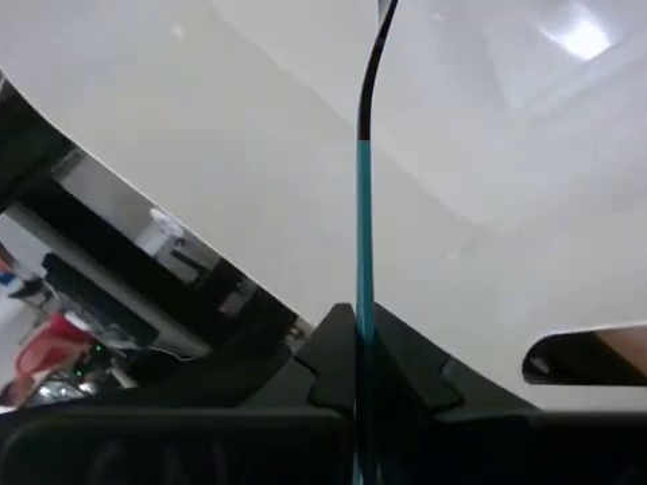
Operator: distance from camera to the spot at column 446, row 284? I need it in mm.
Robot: 166
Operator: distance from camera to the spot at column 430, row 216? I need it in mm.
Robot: 179
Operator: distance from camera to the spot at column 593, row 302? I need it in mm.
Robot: 133
